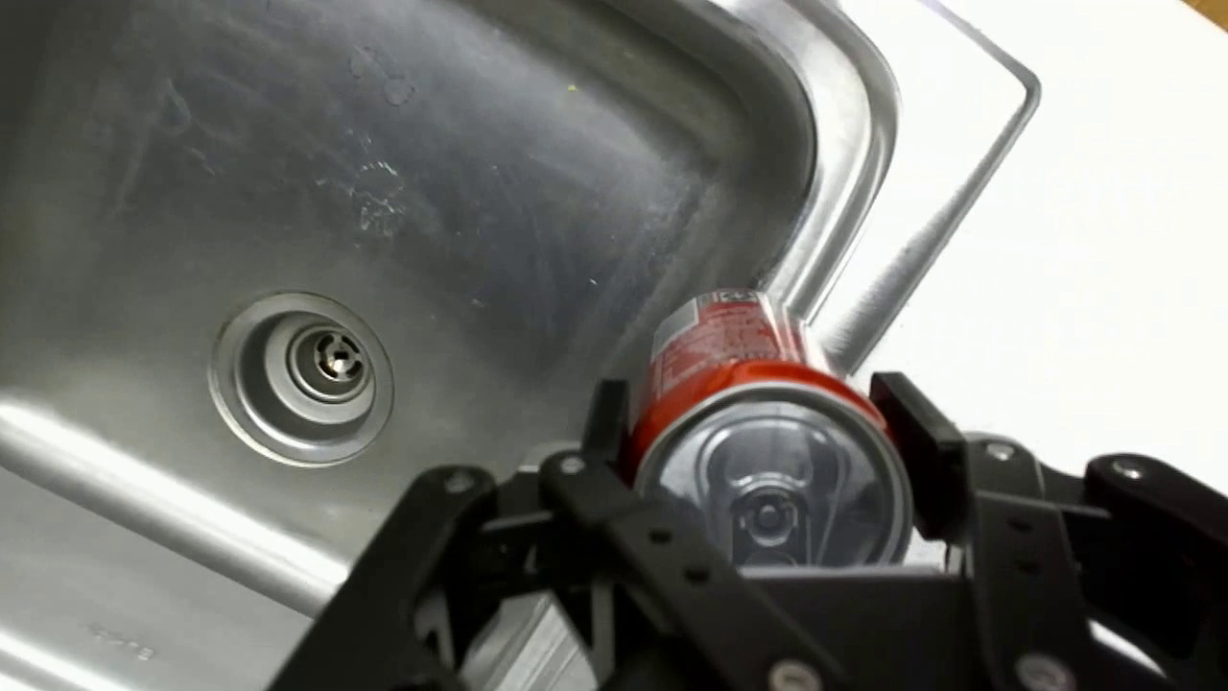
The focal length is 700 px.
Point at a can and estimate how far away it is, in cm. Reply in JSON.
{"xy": [761, 449], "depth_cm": 14.1}
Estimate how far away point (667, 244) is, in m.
0.390
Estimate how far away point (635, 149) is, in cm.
38.0
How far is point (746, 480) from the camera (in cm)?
14.2
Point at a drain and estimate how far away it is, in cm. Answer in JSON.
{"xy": [300, 372], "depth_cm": 46.4}
